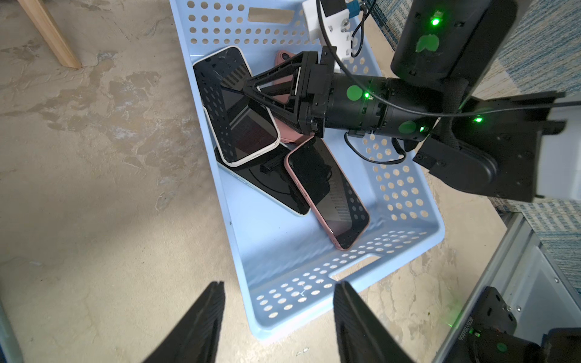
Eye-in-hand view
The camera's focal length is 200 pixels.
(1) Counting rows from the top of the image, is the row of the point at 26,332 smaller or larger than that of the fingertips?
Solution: Larger.
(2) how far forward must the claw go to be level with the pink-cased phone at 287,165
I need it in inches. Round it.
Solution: 7
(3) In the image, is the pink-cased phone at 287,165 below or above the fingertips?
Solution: Above.
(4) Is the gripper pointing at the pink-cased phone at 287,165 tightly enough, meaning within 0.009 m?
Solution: No.
